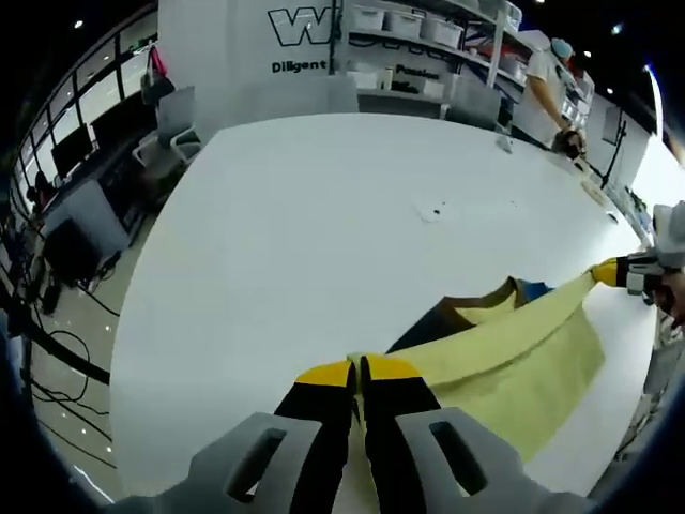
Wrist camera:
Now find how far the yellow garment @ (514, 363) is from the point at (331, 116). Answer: Roughly 31.8 inches.
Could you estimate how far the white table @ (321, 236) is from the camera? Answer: Roughly 11.3 inches.
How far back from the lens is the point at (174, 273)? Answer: Roughly 9.2 inches.
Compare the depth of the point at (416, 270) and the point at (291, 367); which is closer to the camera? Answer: The point at (291, 367).
